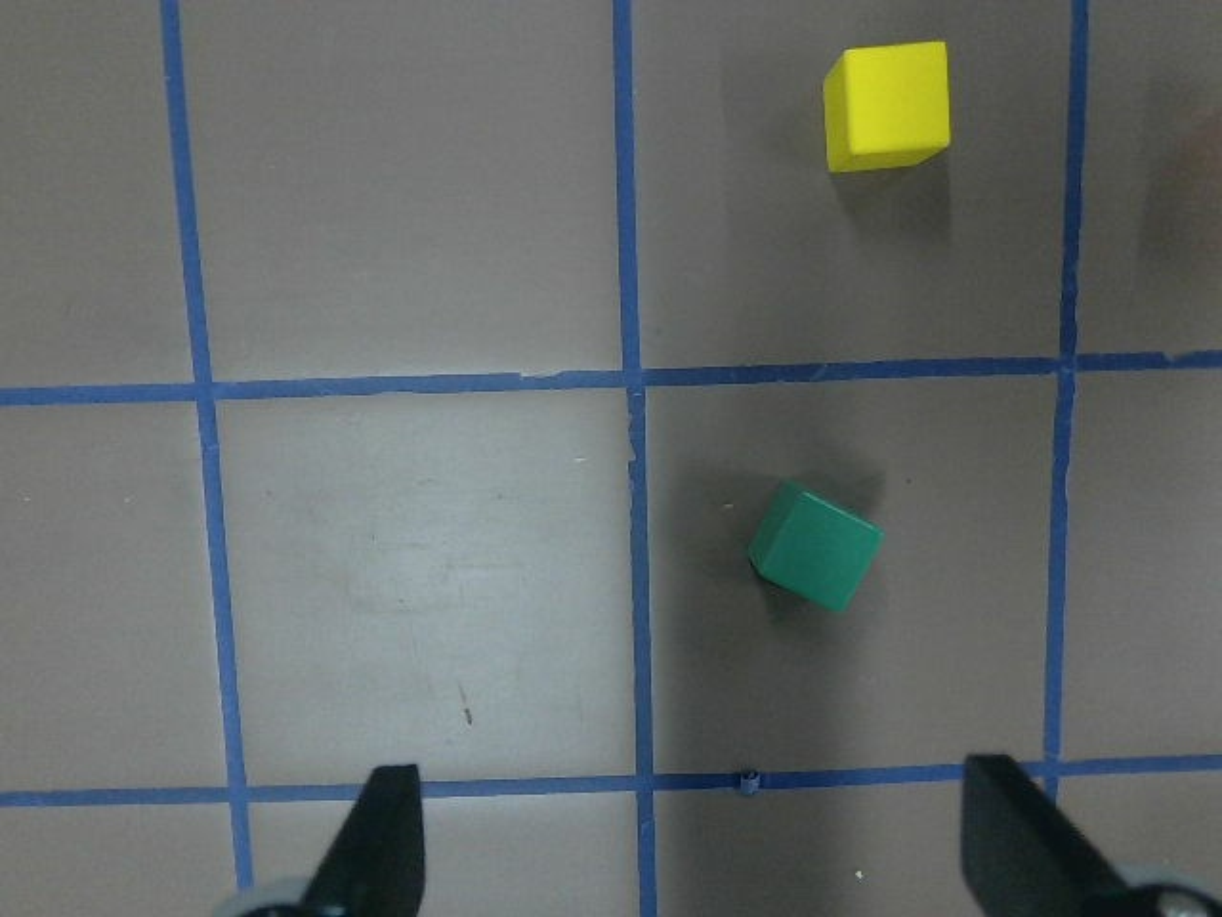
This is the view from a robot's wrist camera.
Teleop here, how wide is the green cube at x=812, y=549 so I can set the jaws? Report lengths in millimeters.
59mm
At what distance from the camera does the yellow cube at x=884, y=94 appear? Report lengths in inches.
16.8in
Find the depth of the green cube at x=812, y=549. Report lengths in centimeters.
45.2cm
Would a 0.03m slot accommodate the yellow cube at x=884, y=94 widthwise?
nope
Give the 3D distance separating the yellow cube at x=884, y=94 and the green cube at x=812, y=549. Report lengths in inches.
8.9in
